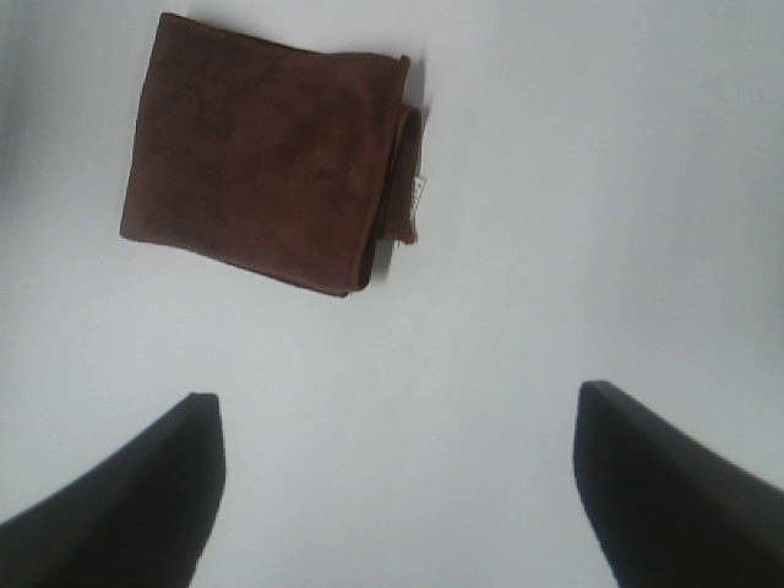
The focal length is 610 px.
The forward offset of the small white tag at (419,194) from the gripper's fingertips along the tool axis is two hundred thirty-five millimetres.
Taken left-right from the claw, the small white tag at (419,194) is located twenty millimetres to the right.
